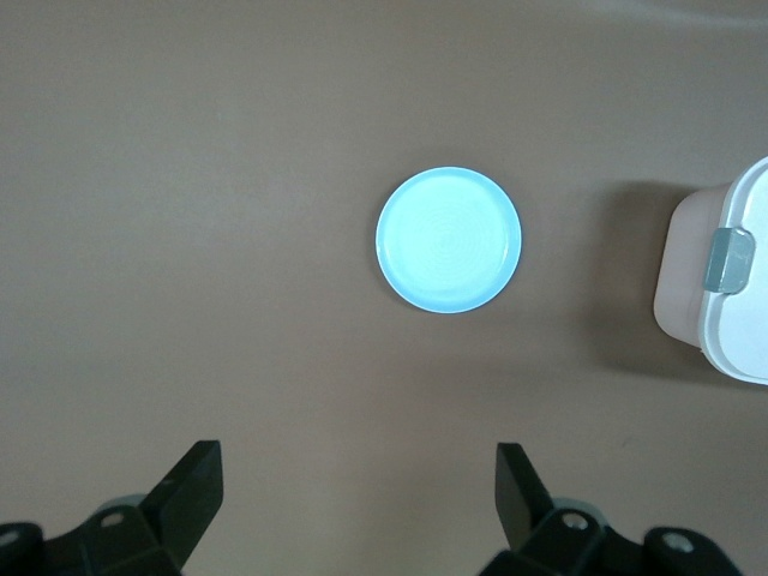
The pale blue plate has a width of 7.3 inches.
